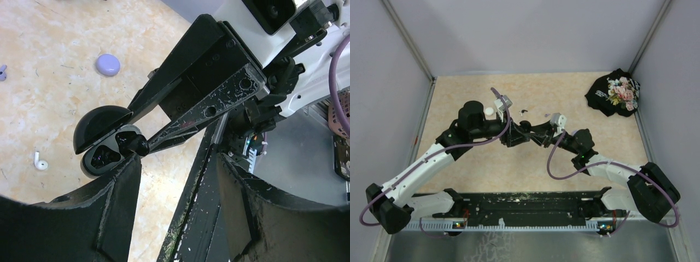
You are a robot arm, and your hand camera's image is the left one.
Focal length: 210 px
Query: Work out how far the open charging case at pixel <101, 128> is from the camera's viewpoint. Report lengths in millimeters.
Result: About 135mm
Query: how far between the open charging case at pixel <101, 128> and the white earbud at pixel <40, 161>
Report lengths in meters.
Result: About 0.273m
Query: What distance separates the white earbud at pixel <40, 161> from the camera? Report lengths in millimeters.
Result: About 340mm
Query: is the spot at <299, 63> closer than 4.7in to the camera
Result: Nope
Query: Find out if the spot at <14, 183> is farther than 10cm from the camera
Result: Yep
